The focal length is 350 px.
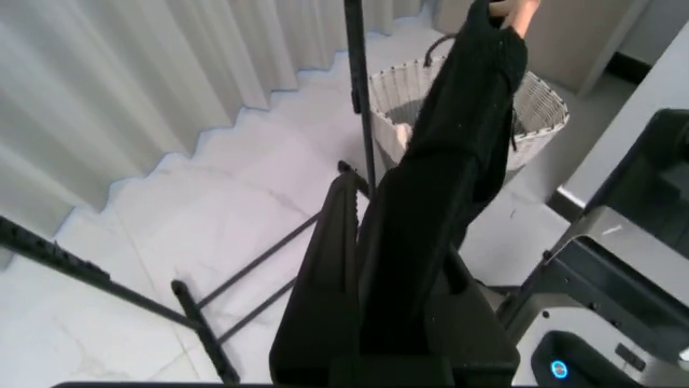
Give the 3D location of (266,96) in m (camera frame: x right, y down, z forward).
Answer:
(-0.326, -0.434, 1.508)

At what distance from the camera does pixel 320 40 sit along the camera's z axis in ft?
5.004

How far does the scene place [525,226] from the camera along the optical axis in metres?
1.151

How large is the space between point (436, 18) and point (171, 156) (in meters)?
1.407

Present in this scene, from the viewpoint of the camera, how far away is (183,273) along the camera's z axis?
1175mm

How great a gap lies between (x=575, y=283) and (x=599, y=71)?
1331 millimetres

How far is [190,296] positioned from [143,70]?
777 mm

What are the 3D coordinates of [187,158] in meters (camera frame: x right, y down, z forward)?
(-0.639, -0.159, 1.448)

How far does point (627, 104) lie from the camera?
0.815 m

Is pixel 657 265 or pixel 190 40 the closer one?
pixel 657 265

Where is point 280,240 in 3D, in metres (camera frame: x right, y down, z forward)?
(-0.212, 0.149, 1.208)

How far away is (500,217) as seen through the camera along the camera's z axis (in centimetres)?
117.0

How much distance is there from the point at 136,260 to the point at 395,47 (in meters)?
1.455

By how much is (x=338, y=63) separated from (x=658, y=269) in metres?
1.539

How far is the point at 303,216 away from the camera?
125.8 centimetres

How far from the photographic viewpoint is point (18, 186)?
1134 mm

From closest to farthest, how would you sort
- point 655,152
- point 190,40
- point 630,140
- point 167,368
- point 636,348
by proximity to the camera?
1. point 636,348
2. point 655,152
3. point 630,140
4. point 167,368
5. point 190,40

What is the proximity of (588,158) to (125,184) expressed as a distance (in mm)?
1615

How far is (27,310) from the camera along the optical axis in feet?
3.732

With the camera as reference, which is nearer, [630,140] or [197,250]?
[630,140]

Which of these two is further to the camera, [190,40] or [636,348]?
[190,40]

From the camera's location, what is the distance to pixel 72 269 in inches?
24.33

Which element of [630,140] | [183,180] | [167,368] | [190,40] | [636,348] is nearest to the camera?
[636,348]
